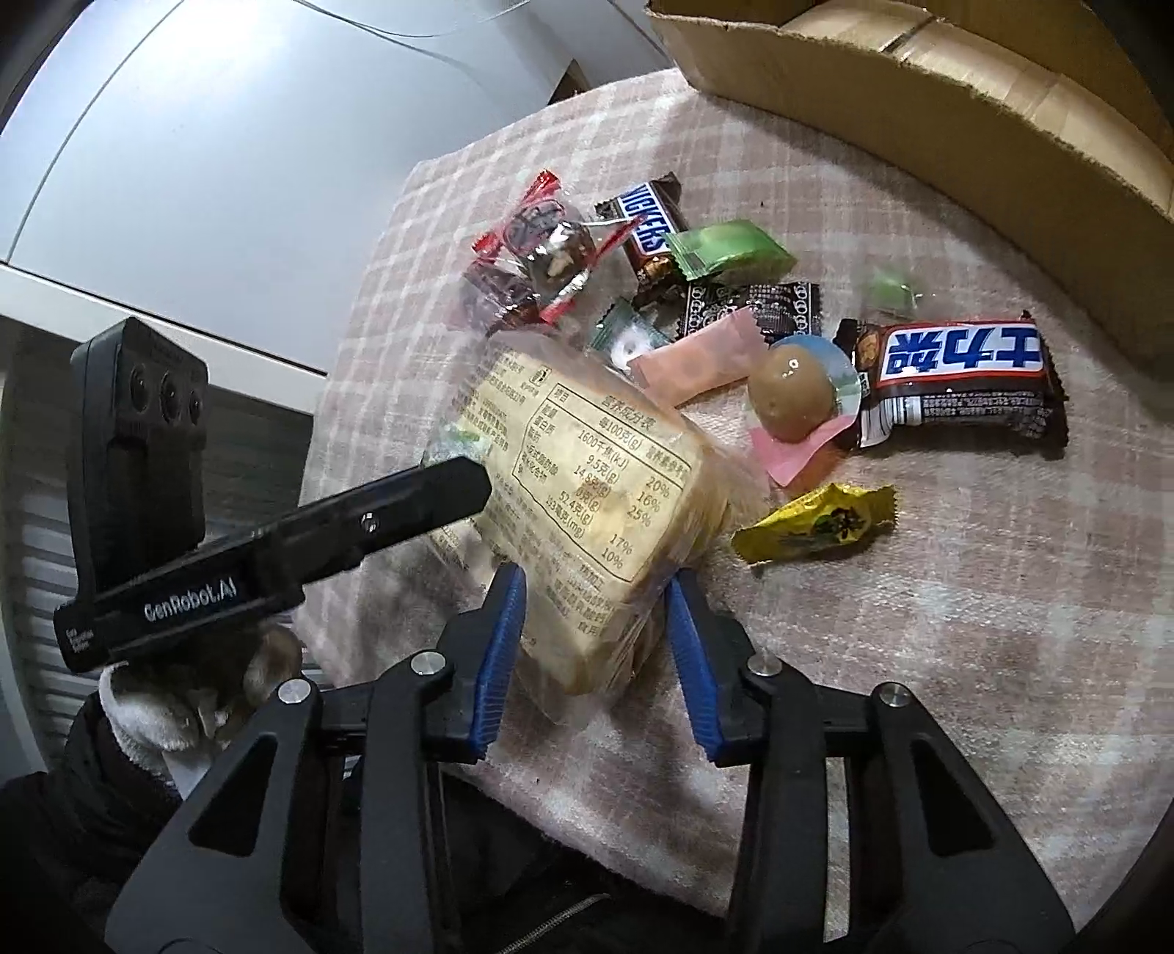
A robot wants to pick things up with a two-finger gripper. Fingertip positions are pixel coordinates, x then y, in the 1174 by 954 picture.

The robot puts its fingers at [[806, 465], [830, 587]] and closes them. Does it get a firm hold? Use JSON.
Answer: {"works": true}

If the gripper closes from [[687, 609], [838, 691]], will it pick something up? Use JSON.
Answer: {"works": false, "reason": "misses"}

